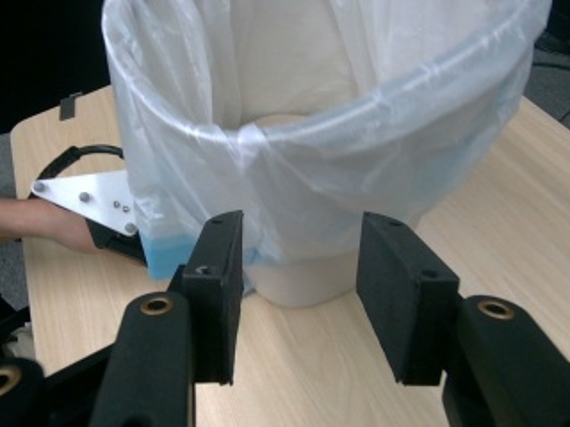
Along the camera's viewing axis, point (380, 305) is 0.089 m out.
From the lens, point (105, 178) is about 0.257 m away.
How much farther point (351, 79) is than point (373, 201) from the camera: 0.172 m.
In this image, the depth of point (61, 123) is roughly 0.519 m.
